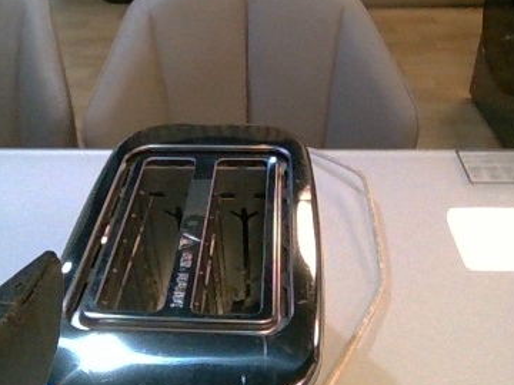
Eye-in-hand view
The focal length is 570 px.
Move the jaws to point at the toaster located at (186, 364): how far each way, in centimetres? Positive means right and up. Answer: (-3.8, -15.3)
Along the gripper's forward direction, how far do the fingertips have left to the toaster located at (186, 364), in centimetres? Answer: 10.5
